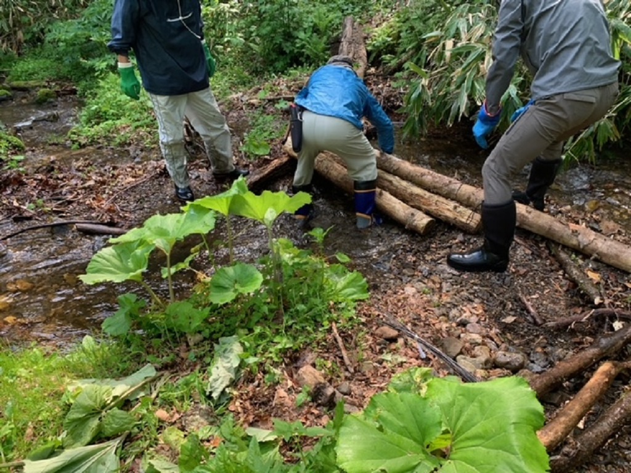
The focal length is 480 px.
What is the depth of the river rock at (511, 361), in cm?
290.6
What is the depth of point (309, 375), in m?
2.629
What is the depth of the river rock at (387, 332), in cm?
306.1
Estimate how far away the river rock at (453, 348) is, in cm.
299.8
